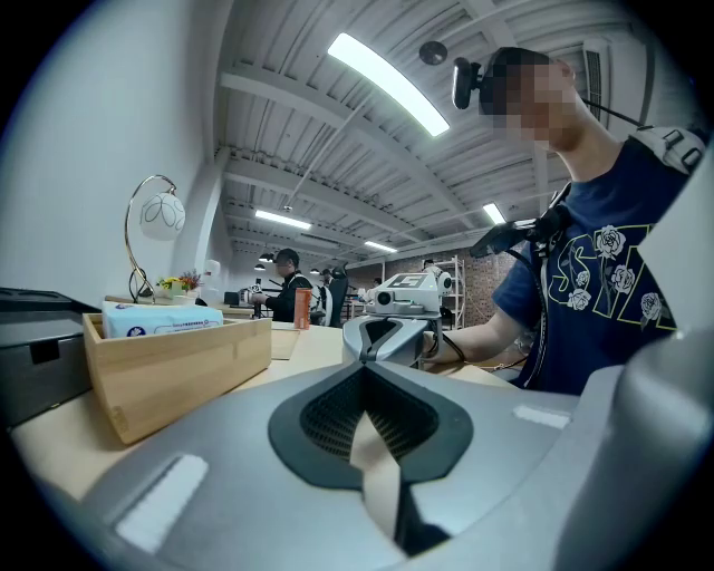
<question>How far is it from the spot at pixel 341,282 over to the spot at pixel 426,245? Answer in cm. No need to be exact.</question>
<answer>379</answer>
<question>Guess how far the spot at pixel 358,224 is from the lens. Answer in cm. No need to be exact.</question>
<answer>421</answer>
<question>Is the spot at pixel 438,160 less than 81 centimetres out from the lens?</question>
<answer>no</answer>
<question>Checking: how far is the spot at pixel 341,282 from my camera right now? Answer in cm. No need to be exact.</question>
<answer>160</answer>
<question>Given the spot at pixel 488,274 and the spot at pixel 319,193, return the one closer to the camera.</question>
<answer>spot at pixel 319,193</answer>
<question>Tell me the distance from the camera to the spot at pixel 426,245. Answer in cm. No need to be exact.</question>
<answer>456</answer>
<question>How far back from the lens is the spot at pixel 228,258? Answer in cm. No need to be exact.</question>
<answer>405</answer>
